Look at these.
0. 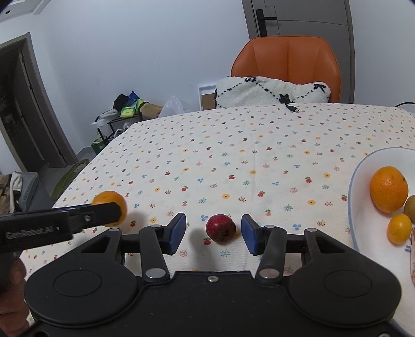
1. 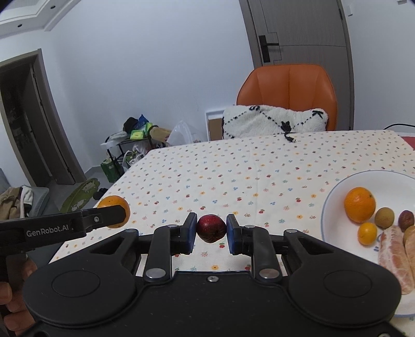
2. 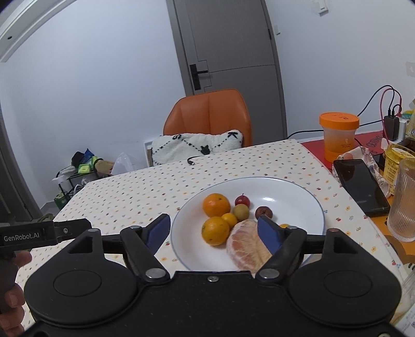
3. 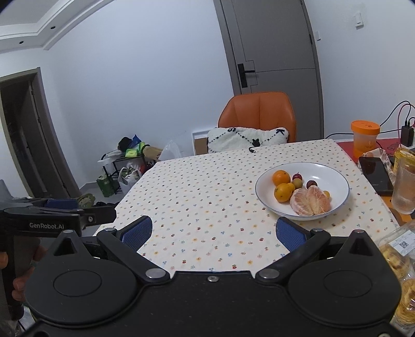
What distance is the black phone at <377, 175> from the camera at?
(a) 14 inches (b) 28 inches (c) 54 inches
(a) 14 inches
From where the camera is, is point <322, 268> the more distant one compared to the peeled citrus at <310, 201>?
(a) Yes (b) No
(b) No
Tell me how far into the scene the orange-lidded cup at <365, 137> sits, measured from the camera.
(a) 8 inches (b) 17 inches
(b) 17 inches
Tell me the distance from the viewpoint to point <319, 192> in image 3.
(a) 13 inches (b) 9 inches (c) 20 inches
(a) 13 inches
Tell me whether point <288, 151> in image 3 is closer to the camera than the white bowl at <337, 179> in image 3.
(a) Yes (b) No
(b) No
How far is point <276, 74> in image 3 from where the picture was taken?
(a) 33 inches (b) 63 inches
(b) 63 inches
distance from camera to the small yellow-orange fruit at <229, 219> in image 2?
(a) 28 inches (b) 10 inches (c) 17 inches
(b) 10 inches
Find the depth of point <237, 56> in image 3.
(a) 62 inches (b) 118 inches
(a) 62 inches
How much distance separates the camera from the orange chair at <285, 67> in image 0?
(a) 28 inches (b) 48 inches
(a) 28 inches
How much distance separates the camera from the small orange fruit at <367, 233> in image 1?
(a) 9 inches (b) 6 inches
(b) 6 inches
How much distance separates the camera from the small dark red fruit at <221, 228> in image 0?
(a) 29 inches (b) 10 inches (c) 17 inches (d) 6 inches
(d) 6 inches
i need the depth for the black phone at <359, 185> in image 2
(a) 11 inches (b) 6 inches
(a) 11 inches
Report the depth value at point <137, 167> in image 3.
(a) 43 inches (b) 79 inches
(b) 79 inches
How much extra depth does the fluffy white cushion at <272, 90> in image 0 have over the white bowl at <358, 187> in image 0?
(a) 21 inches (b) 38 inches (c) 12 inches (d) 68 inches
(a) 21 inches
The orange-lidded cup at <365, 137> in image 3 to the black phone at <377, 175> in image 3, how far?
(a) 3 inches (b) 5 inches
(b) 5 inches
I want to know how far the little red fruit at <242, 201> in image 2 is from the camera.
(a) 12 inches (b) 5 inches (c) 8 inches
(a) 12 inches
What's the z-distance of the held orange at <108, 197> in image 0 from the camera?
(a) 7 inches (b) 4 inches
(a) 7 inches
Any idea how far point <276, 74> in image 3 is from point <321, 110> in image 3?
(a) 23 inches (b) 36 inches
(a) 23 inches
